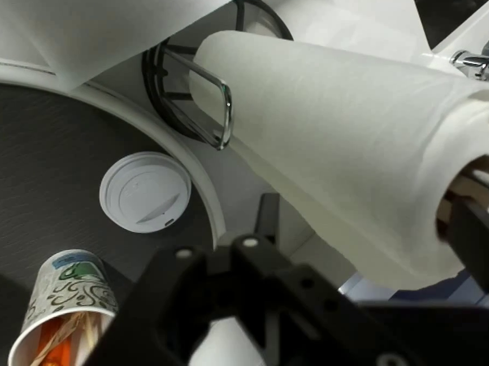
How much distance separates the camera from the paper towel roll (cm)?
Answer:
19.5 centimeters
Tell me the width of the loose white lid in the real world. Measure in cm.
Answer:
8.8 centimeters
Range to the loose white lid (cm)?
Answer:
40.9 centimeters
